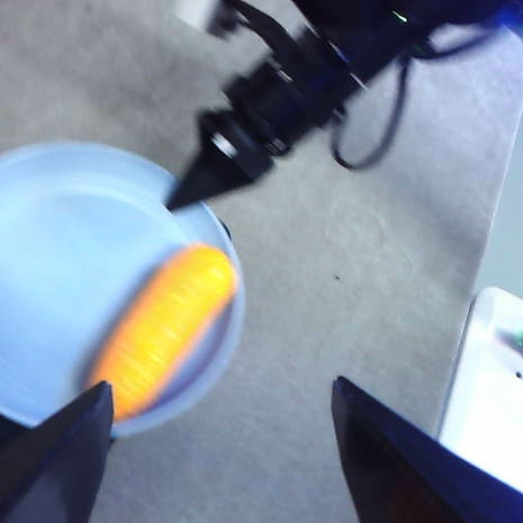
quick check: the plate at (x=26, y=259) left or right of the tool tip
Answer in JSON.
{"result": "left"}
Which way, and how far, should the hand shift sideways to be centered on the white box at (x=508, y=394)? Answer in cm. Answer in JSON. Count right as positive.
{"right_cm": 25.4}
Depth to the white box at (x=508, y=394), please. Answer in cm. Answer in JSON.
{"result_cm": 46.1}
How far should the end effector advance along its axis to be level with the plate at (x=26, y=259)? Answer in cm. Answer in JSON.
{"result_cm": 25.0}
Find how much the white box at (x=508, y=394) is above or below the end effector axis, per the wrist camera. Answer in cm. Answer in JSON. Use signs: + is down.
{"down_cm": 19.5}
